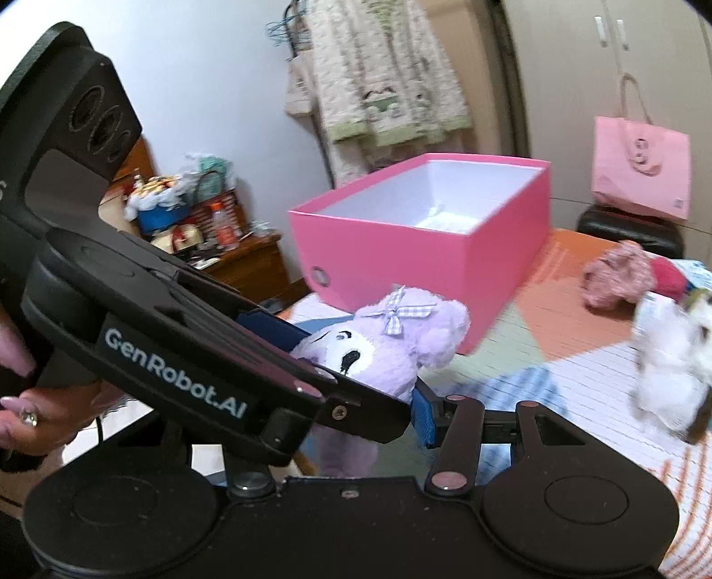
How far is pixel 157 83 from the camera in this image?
0.996 meters

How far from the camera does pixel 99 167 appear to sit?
0.103 m

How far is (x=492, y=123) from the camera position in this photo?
109.3 cm

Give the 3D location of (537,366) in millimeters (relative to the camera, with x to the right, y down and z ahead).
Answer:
(144, 58, 232)

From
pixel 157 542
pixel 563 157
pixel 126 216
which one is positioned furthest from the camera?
pixel 126 216

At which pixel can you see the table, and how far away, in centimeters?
(556, 356), 23.4 centimeters

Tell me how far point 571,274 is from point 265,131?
4.645 feet

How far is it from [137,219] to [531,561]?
130.4 cm

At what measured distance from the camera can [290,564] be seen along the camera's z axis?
0.034 m

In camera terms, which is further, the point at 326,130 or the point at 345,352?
the point at 326,130

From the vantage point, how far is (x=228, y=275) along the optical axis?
3.552ft

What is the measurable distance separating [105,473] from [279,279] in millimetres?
1188

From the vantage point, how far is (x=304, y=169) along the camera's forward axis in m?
1.550

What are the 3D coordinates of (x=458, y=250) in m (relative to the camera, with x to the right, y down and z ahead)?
(0.068, -0.026, 0.217)

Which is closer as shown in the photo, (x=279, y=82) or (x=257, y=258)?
(x=257, y=258)

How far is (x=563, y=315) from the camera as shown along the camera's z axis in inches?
10.75

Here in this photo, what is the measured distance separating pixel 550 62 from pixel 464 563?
118.7 centimetres

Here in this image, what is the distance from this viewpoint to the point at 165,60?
97.0cm
